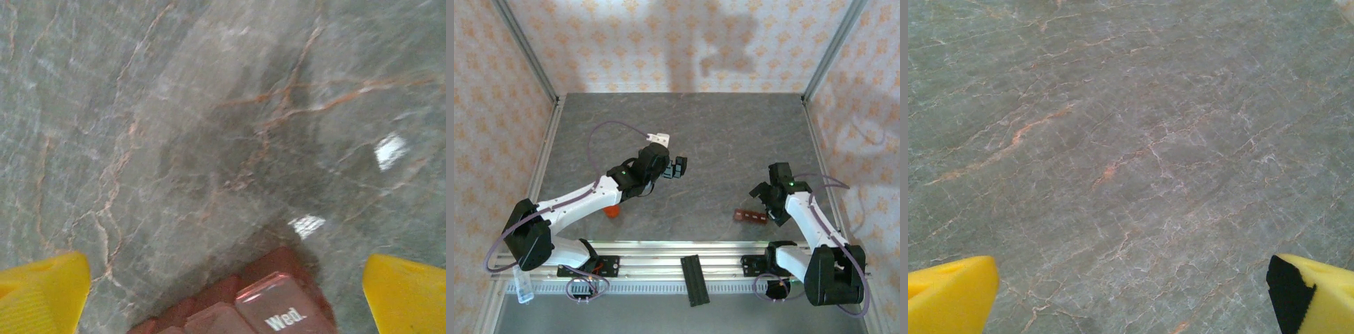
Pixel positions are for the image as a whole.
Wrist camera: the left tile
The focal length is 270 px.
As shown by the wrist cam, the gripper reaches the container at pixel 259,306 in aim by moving down.
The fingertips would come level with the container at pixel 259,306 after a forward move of 7 millimetres.
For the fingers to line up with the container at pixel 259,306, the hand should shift 14 millimetres to the right.
